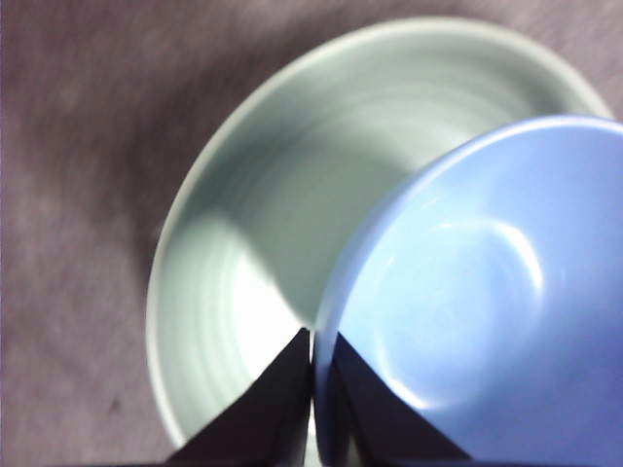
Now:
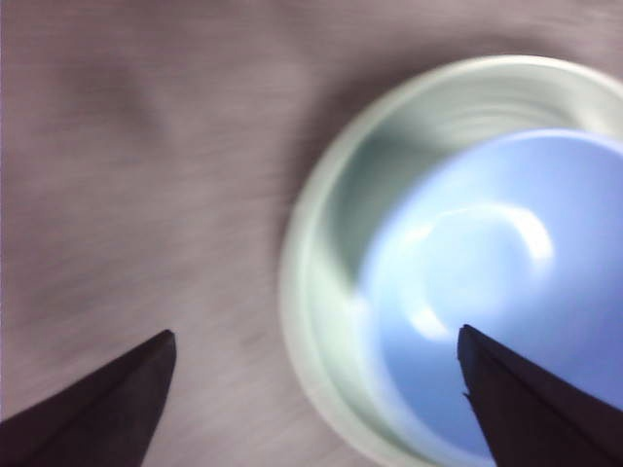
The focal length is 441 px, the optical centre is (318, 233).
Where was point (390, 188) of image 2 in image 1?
[286, 193]
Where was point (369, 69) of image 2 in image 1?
[248, 45]
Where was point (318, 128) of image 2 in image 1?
[188, 121]
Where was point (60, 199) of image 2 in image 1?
out of view
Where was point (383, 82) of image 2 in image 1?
[267, 61]
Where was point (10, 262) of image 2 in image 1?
out of view
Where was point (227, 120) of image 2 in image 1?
[58, 112]
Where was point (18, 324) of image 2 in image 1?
out of view
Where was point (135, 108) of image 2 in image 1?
out of view
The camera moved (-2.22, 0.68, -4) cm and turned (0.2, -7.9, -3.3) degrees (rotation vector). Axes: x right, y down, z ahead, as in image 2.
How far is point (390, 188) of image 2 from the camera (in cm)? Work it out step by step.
In image 1: (286, 193)
Lens distortion: small
With the camera's turn undone = (286, 193) rotated by (-0.2, 7.9, 3.3) degrees = (349, 195)
Parallax in x = 349 - 390 = -41 px
Pixels from centre = 349 - 318 = 31 px
Depth = (focal length × move right - pixels from centre × move ahead) / parallax = (441 × (-2.22) - 31 × (-4)) / (-41) = (-979.02 - (-124)) / (-41) = -855.02 / (-41) = 20.9 cm
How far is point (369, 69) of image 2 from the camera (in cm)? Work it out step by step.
In image 1: (248, 45)
Lens distortion: small
With the camera's turn undone = (248, 45) rotated by (-0.2, 7.9, 3.3) degrees = (320, 47)
Parallax in x = 320 - 369 = -49 px
Pixels from centre = 320 - 318 = 2 px
Depth = (focal length × move right - pixels from centre × move ahead) / parallax = (441 × (-2.22) - 2 × (-4)) / (-49) = (-979.02 - (-8)) / (-49) = -971.02 / (-49) = 19.8 cm
